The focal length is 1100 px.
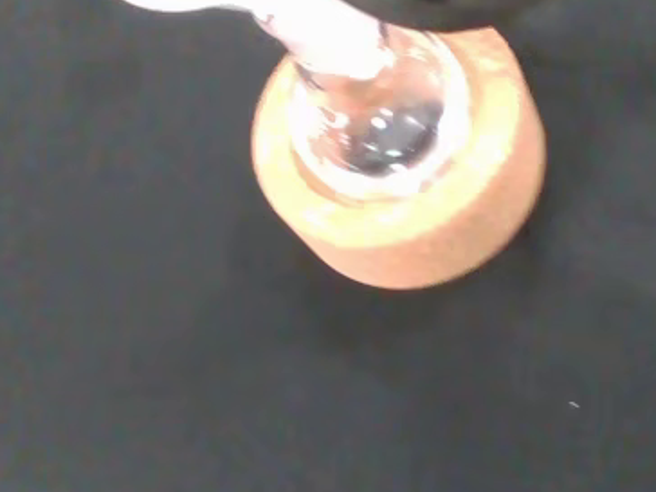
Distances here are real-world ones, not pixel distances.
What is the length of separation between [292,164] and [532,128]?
67 millimetres

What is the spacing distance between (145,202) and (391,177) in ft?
0.342

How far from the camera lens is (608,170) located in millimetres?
308

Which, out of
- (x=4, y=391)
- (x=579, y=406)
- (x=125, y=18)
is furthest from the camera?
(x=125, y=18)

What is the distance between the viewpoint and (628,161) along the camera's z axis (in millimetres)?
307

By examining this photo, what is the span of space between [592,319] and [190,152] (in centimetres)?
14.6

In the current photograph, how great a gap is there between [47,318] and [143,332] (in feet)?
0.120

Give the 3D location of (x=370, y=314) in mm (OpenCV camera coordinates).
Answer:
(12, 20, 317)

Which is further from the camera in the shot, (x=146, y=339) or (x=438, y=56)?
(x=146, y=339)

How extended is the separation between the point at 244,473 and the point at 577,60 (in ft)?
0.509

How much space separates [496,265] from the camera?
0.309m

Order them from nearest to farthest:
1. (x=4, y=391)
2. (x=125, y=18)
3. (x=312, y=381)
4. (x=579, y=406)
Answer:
(x=579, y=406)
(x=312, y=381)
(x=4, y=391)
(x=125, y=18)

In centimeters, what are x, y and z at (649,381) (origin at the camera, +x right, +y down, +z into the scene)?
(8.3, 3.5, 27.9)

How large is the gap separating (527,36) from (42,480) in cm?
19.8

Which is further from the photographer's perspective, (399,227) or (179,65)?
(179,65)

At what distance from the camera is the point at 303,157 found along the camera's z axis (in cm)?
30.3

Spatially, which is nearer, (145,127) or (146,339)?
(146,339)

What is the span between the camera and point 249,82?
1.209 feet

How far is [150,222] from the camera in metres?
0.360

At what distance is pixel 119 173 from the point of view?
37.3 cm

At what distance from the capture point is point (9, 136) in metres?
0.398

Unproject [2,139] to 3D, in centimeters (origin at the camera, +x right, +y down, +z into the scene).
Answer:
(-11.4, -3.7, 39.9)

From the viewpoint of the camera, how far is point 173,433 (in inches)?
12.81
